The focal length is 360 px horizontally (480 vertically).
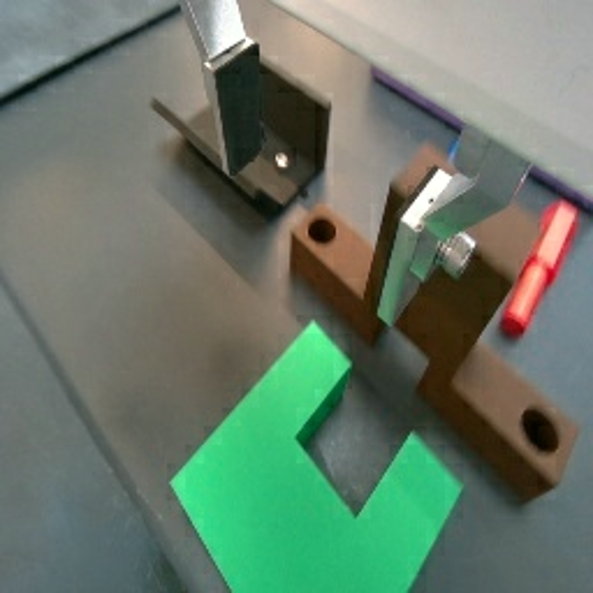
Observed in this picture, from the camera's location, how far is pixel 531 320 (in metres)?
0.25

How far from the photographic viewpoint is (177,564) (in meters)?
0.18

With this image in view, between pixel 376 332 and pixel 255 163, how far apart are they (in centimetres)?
15.4

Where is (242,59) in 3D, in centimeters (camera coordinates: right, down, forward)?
(-1.9, -7.2, 14.6)

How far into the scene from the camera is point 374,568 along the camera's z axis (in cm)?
15.7

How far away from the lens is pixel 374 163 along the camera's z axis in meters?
0.32

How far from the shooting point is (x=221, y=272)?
0.27 meters

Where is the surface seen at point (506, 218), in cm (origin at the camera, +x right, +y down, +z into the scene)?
(9.3, -2.5, 15.4)

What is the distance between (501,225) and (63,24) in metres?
0.43

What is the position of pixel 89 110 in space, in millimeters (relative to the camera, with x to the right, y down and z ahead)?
(-195, -136, 348)

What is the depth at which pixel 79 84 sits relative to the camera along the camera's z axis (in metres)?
0.37

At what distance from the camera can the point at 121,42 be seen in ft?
1.32

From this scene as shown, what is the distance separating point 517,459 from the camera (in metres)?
0.19

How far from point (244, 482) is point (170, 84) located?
320 mm

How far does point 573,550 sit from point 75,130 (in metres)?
0.43

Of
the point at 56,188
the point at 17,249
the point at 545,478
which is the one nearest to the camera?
the point at 545,478

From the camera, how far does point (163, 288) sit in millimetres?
257

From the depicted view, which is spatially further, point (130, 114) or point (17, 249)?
point (130, 114)

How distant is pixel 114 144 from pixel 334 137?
0.20m

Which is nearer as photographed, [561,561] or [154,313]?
[561,561]

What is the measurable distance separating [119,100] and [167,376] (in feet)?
0.79

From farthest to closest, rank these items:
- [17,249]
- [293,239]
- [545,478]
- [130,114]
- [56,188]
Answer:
[130,114]
[56,188]
[17,249]
[293,239]
[545,478]

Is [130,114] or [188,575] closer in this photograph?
[188,575]
